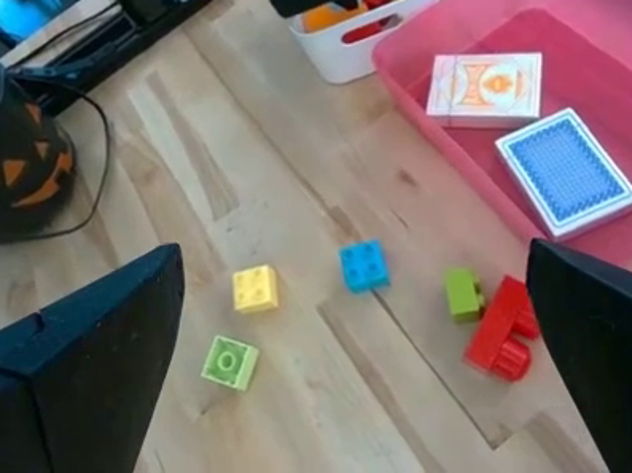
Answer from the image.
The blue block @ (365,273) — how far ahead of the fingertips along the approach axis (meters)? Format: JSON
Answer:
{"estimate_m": 0.254}
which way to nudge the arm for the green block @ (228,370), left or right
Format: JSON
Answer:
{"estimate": "left"}
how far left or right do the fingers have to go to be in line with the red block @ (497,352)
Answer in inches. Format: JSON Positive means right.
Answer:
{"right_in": 4.1}
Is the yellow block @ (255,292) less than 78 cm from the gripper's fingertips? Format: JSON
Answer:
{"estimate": true}
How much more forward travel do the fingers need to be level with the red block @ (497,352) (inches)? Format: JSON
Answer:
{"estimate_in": 7.0}
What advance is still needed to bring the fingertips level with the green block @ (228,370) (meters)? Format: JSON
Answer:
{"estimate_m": 0.223}
